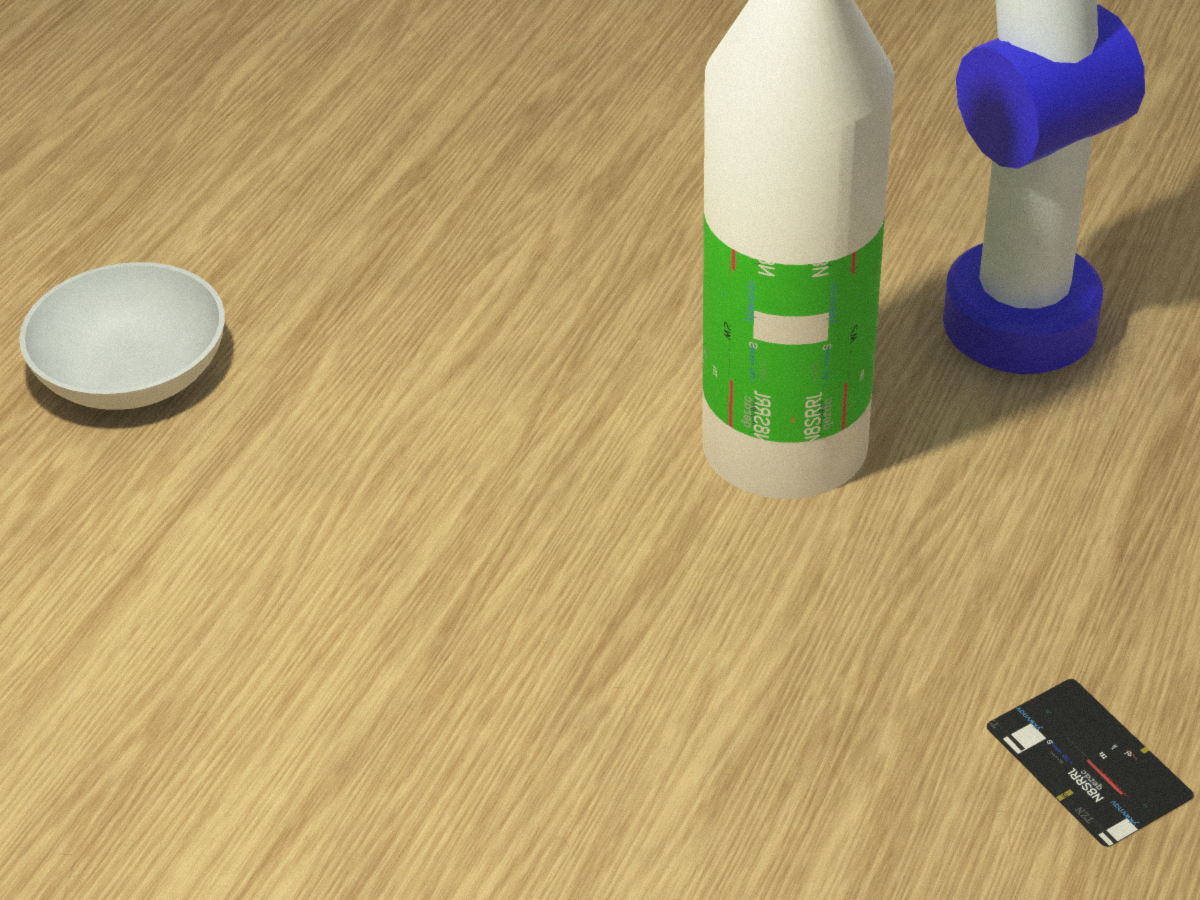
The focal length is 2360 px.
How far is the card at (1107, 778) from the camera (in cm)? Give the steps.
Physical size: about 8.4 cm
Edges: (1029, 700), (1151, 822)
Size in the image = sqrt((1151 - 1029)^2 + (822 - 700)^2) = 173 px
Distance = focal length * physical size / size in the image = 2360 * 8.4 / 173 = 114.6 cm
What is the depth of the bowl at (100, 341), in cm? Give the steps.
Physical size: about 11.0 cm
Edges: (25, 360), (223, 311)
Size in the image = sqrt((223 - 25)^2 + (360 - 311)^2) = 204 px
Distance = focal length * physical size / size in the image = 2360 * 11.0 / 204 = 127.3 cm
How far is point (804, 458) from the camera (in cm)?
120.4
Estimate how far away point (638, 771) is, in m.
1.09
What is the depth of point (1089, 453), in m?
1.24
